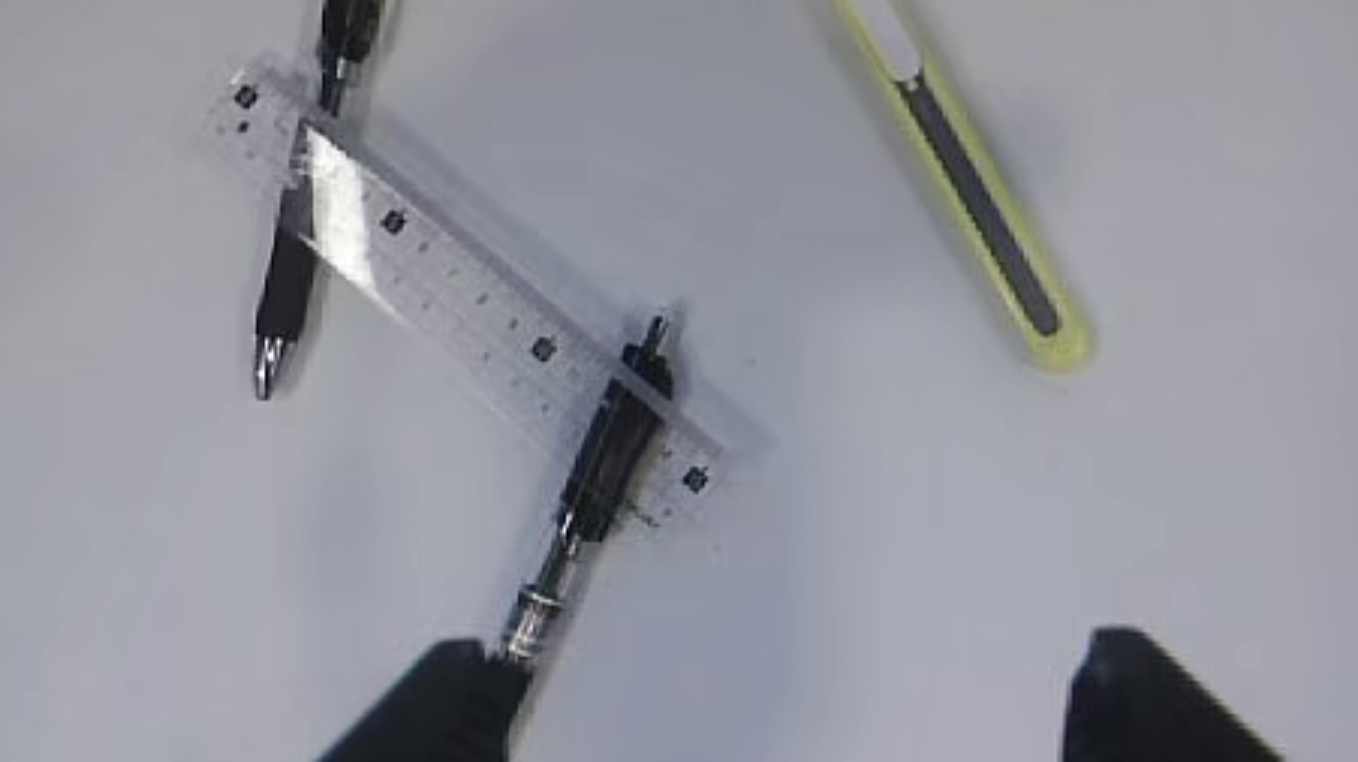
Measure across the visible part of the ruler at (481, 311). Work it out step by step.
True span ≈ 16.0 cm
Endpoints: (224, 91), (703, 500)
Span in the image = √((703 − 224)² + (500 − 91)²) = 630 px
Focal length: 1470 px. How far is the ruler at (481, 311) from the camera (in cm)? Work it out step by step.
Distance = focal length × true span / span in the image = 1470 × 16.0 / 630 = 37.3 cm
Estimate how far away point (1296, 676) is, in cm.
35.4
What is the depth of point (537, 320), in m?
0.36
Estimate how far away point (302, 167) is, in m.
0.37
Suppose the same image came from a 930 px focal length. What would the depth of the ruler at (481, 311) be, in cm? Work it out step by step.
Distance = focal length × true span / span in the image = 930 × 16.0 / 630 = 23.6 cm
